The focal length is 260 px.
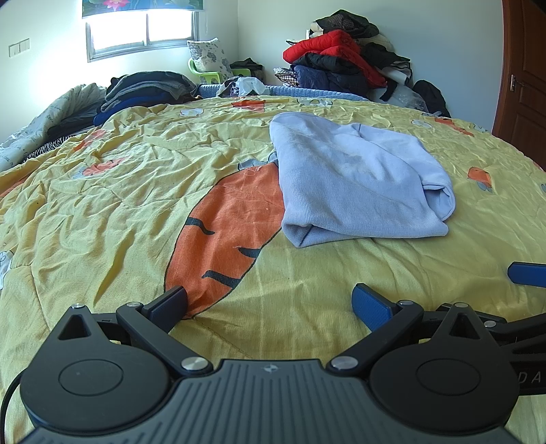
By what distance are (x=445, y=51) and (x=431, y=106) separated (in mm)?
560

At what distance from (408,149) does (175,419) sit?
31.8 centimetres

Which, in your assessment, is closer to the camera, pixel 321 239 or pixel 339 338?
pixel 339 338

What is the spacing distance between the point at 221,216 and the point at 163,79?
25.59 inches

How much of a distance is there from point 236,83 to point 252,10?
2.177 meters

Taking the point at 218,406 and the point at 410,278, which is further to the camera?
the point at 410,278

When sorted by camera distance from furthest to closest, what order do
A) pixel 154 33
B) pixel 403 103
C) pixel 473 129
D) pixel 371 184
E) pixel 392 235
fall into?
pixel 154 33 > pixel 403 103 > pixel 473 129 > pixel 371 184 > pixel 392 235

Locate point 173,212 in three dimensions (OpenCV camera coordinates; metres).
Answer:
(-0.087, -0.013, 0.218)

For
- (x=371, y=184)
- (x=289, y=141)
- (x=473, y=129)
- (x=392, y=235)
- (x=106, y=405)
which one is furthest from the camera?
(x=473, y=129)

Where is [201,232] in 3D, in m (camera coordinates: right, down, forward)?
(-0.054, 0.004, 0.193)

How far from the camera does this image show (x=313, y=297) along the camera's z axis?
0.149 metres

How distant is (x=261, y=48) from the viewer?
7.282 ft

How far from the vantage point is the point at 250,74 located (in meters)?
2.132

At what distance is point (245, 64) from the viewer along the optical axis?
2.240 meters

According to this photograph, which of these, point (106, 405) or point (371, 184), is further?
point (371, 184)

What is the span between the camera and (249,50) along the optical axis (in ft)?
7.598

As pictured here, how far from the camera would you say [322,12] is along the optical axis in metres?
1.666

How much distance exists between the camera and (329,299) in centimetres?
14.8

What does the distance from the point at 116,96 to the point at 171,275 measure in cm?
74.1

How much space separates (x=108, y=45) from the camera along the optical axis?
4.422ft

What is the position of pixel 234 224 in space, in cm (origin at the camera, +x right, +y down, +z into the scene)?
(-2.9, -0.3, 20.4)

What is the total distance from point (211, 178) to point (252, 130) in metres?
0.162

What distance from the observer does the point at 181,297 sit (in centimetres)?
13.5
